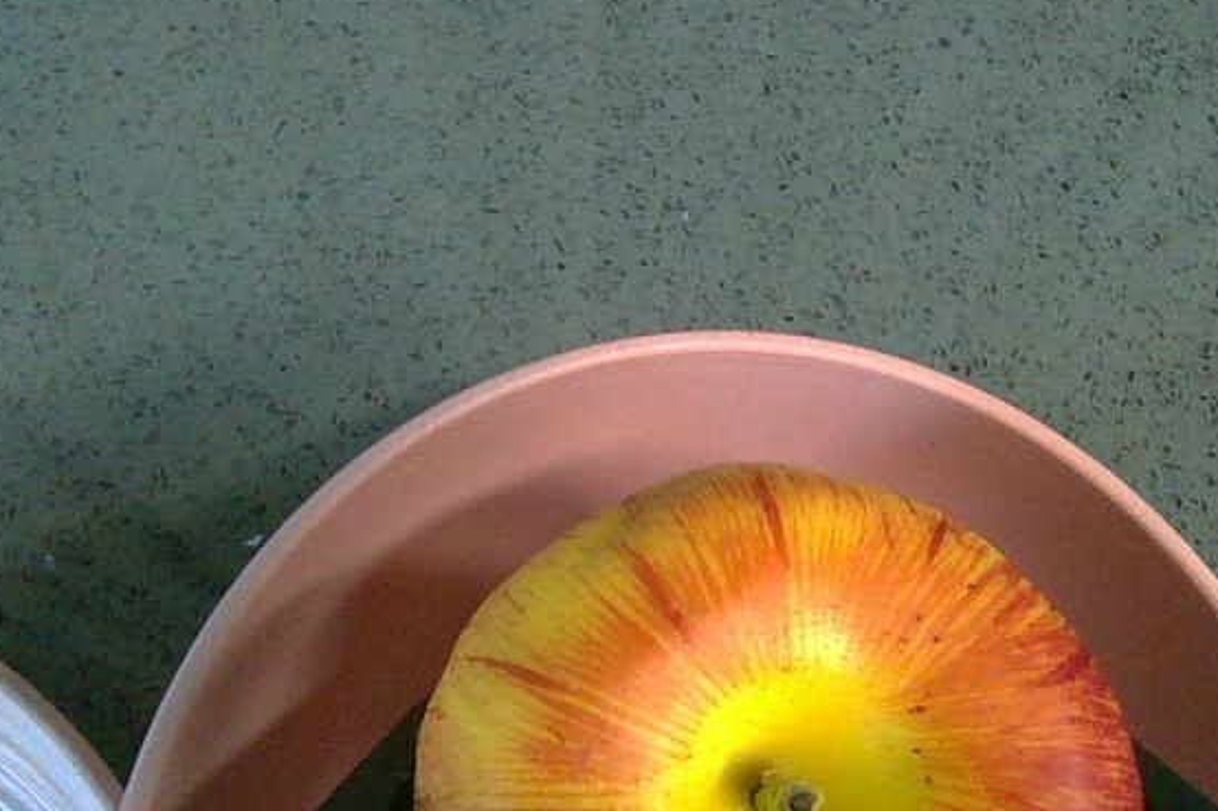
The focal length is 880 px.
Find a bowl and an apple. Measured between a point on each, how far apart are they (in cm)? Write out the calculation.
Bowl: pixel (333, 634), depth ≈ 11.0 cm
Apple: pixel (777, 765), depth ≈ 7.2 cm
Gap across the image ≈ 5.1 cm
Depth gap = 11.0 − 7.2 = 3.8 cm
Total distance = √(gap across the image² + depth gap²) = √(5.1² + 3.8²) = 6.4 cm
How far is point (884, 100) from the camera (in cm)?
21.1
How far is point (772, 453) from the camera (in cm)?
12.2
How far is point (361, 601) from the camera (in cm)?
11.2
